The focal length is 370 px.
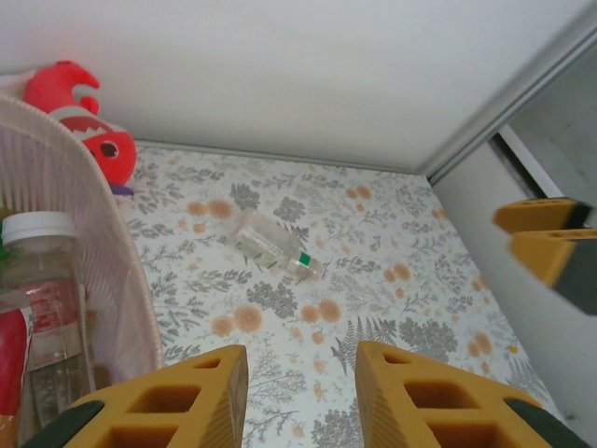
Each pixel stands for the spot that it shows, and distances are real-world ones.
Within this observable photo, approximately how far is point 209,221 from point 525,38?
2.468ft

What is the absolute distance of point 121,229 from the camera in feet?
0.67

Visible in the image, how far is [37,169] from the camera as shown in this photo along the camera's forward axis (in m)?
0.24

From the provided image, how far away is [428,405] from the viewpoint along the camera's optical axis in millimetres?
72

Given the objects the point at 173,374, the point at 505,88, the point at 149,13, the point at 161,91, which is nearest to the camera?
the point at 173,374

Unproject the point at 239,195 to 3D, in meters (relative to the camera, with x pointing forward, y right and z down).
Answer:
(0.664, -0.100, -0.052)

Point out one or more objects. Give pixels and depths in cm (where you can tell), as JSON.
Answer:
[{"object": "bin", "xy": [92, 232], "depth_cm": 22.9}, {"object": "clear bottle", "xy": [270, 244]}, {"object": "flower-patterned worktop", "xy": [411, 308], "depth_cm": 70.4}, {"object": "white-capped bottle", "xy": [41, 299], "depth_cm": 23.2}, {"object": "red fish plush", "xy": [90, 126], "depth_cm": 47.9}]

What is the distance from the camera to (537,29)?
2.466ft

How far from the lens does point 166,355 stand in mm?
459

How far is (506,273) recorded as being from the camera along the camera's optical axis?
94.5 centimetres

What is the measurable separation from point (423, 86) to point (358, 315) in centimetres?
51.5

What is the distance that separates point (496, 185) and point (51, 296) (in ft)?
3.35

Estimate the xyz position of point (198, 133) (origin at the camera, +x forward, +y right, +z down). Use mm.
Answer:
(712, -187, -177)

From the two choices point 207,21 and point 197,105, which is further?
point 197,105

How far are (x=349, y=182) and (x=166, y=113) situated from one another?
41.2 cm

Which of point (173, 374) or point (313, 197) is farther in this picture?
point (313, 197)

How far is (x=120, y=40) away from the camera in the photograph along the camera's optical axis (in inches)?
20.62

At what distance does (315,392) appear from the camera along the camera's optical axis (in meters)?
0.52
